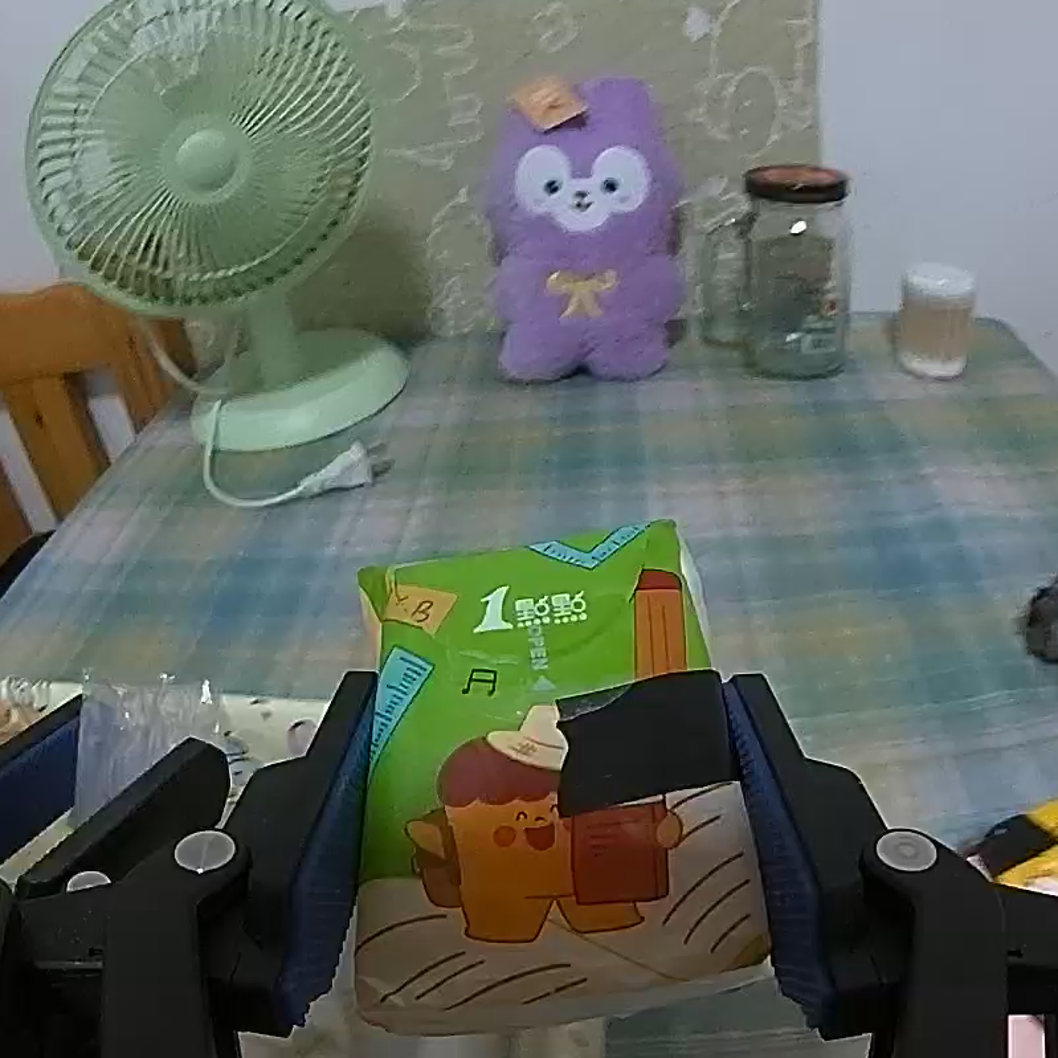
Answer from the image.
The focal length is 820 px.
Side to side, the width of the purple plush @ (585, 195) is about 4.9 inches.
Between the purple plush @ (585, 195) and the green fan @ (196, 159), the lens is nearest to the green fan.
